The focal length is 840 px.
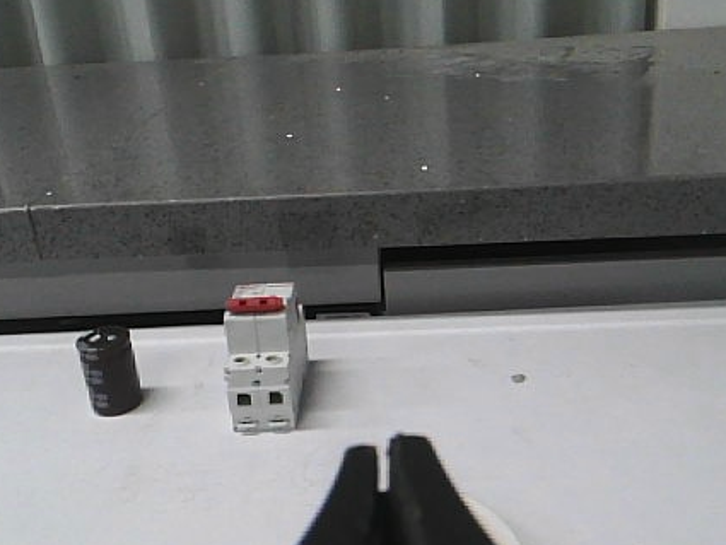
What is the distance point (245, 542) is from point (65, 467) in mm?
128

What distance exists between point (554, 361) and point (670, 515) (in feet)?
0.48

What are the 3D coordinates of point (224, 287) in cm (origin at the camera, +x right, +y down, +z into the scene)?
(-9.7, 1.1, 59.5)

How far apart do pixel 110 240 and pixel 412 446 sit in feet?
1.62

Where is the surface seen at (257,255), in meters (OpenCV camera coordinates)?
(-0.073, -0.012, 0.580)

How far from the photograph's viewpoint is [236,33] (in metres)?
1.04

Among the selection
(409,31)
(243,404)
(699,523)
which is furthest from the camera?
(409,31)

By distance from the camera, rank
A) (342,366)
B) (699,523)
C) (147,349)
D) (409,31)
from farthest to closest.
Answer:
(409,31) > (147,349) > (342,366) > (699,523)

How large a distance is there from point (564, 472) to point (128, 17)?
845 millimetres

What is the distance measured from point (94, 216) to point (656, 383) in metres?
0.37

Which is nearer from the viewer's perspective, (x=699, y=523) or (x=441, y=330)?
(x=699, y=523)

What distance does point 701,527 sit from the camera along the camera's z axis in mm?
381

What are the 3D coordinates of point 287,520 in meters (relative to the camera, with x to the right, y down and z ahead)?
(-0.036, 0.120, 0.409)

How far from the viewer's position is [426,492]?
9.6 cm

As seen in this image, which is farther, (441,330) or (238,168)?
(238,168)

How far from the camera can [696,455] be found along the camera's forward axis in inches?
16.85

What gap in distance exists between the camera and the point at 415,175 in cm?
57.4

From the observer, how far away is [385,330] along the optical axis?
576mm

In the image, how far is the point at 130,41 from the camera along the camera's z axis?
106.4 centimetres

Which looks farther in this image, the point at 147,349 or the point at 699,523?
the point at 147,349

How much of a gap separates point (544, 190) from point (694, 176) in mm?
94

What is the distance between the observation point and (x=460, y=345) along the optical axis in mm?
548

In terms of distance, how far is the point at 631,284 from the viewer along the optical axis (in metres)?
0.58
